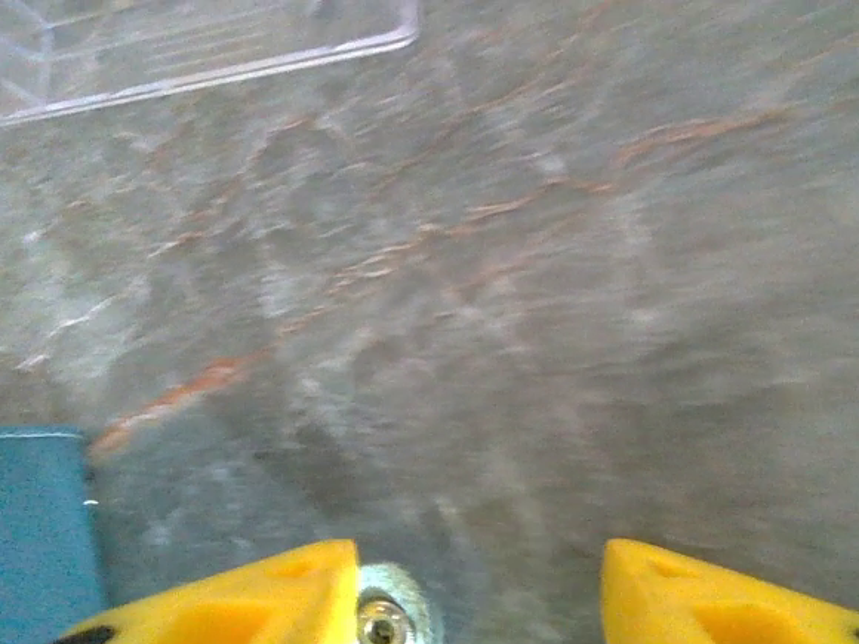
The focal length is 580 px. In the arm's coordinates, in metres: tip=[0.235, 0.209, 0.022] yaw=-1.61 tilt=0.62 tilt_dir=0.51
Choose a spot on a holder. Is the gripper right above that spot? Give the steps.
Holder: pixel (37, 535)
Spot straight below the gripper: (499, 553)
Error right in the picture ≈ -0.098 m
Error up in the picture ≈ -0.002 m
Picture right, in the arm's axes = (cos(yaw), sin(yaw)) = (cos(-1.61), sin(-1.61)) = (-0.039, -0.999)
Picture up, in the arm's axes = (-sin(yaw), cos(yaw)) = (0.999, -0.039)
Move = error right × picture right + error up × picture up = -0.098 × (-0.039, -0.999) + (-0.002) × (0.999, -0.039) = (0.002, 0.098) m
Target = tip + move = (0.235, 0.209) + (0.002, 0.098) = (0.237, 0.307) m
Distance to move = √(0.002² + 0.098²) = 0.098 m
Lined up (within 0.02 m)? 0.098 ≥ 0.02, so no
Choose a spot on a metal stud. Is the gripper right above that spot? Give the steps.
Metal stud: pixel (382, 629)
Spot straight below the gripper: (499, 553)
Error right in the picture ≈ -0.022 m
Error up in the picture ≈ -0.016 m
Picture right, in the arm's axes = (cos(yaw), sin(yaw)) = (cos(-1.61), sin(-1.61)) = (-0.039, -0.999)
Picture up, in the arm's axes = (-sin(yaw), cos(yaw)) = (0.999, -0.039)
Move = error right × picture right + error up × picture up = -0.022 × (-0.039, -0.999) + (-0.016) × (0.999, -0.039) = (-0.015, 0.023) m
Target = tip + move = (0.235, 0.209) + (-0.015, 0.023) = (0.220, 0.232) m
Distance to move = √((-0.015)² + 0.023²) = 0.027 m
Lined up (within 0.02 m)? 0.027 ≥ 0.02, so no
